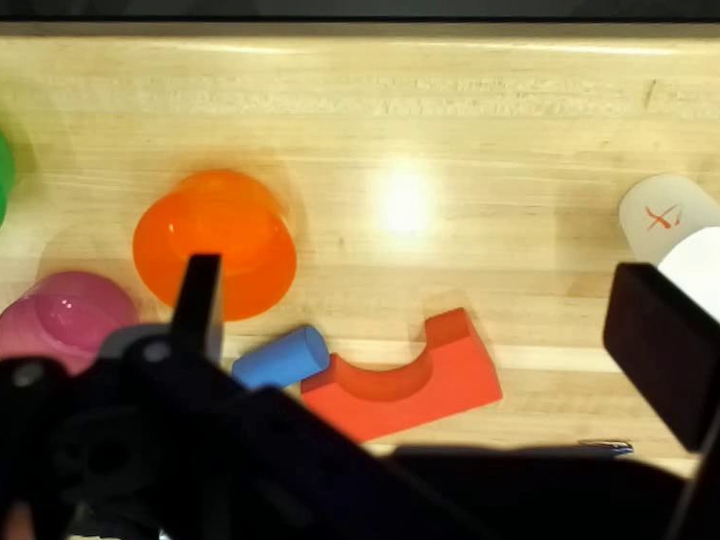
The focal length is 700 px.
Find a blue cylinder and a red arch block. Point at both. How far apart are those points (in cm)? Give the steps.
Blue cylinder: pixel (276, 365), depth ≈ 57.0 cm
Red arch block: pixel (371, 404), depth ≈ 58.2 cm
Offset in the image plane ≈ 8.5 cm
Depth offset = 58.2 − 57.0 = 1.2 cm
Distance = √(offset in the image plane² + depth offset²) = √(8.5² + 1.2²) = 8.6 cm
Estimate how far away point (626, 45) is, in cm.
45.5
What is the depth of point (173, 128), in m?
0.503
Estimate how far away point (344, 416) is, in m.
0.591
